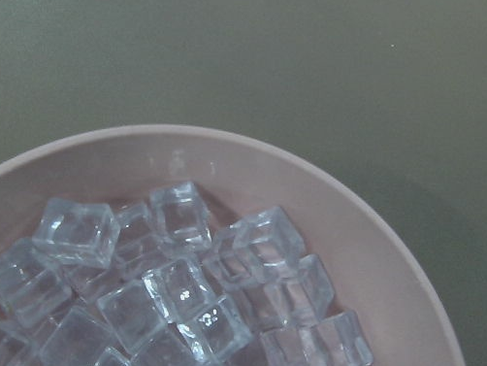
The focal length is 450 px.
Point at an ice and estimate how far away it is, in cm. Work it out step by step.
Location: (77, 233)
Edges: (37, 228), (116, 238)
Apparent span = sqrt((116 - 37)**2 + (238 - 228)**2) = 80 px
Physical span ~ 2.9 cm
Depth = focal length * physical span / apparent span = 450 * 2.9 / 80 = 16.3 cm
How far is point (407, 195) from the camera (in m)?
0.285
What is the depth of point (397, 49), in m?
0.316
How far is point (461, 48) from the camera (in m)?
0.330
